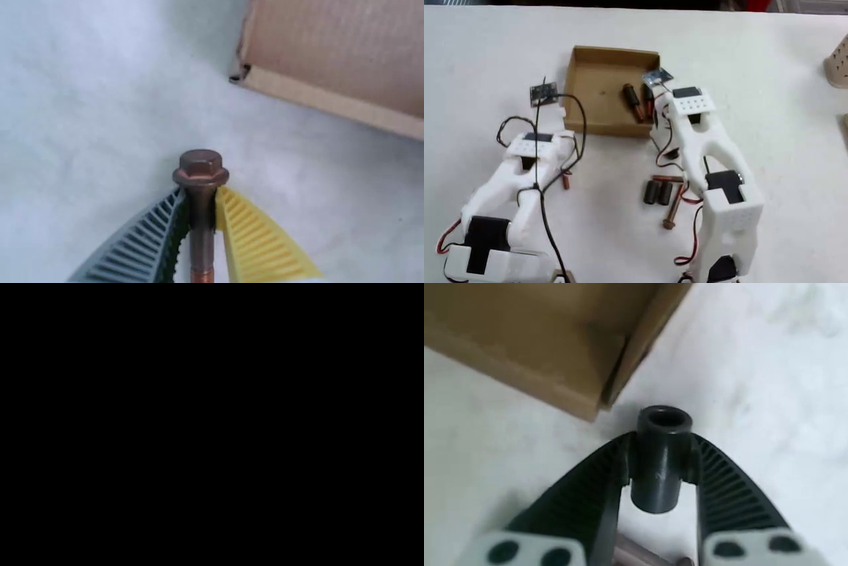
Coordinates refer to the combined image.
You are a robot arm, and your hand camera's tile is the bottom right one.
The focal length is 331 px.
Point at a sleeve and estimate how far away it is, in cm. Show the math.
Pixel: (661, 471)
Edges: (663, 405), (663, 513)
Size in the image = 513 - 405 = 108 px
Physical size ~ 4.0 cm
Depth = focal length * physical size / size in the image = 331 * 4.0 / 108 = 12.3 cm
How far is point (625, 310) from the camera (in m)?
0.10
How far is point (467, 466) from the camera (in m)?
0.13
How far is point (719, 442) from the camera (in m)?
0.13
